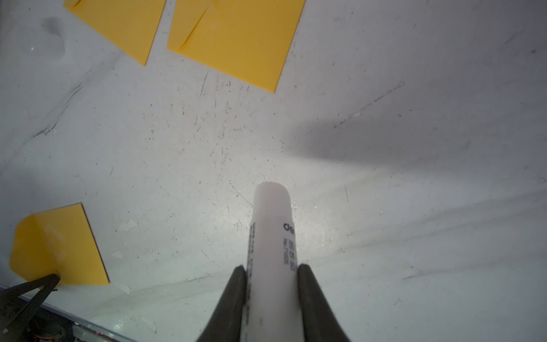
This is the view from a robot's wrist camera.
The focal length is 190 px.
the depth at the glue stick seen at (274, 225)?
The depth is 0.09 m.
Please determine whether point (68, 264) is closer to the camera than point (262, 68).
No
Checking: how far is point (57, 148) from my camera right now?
Roughly 0.24 m from the viewpoint.
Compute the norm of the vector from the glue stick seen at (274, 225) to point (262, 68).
Roughly 0.12 m in a straight line.
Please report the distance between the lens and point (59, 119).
Estimated at 0.23 m.
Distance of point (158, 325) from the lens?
0.25 m or so.
